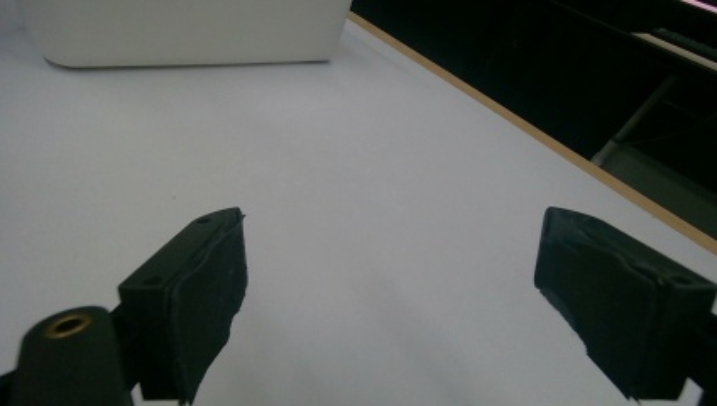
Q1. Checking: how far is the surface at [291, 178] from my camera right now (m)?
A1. About 0.25 m.

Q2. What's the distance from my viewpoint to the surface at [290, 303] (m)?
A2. About 0.18 m.

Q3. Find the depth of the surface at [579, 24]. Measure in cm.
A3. About 97 cm.

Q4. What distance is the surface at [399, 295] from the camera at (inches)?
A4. About 8 in.

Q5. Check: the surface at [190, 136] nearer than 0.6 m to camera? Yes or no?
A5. Yes.

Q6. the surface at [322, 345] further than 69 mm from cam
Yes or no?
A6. Yes.

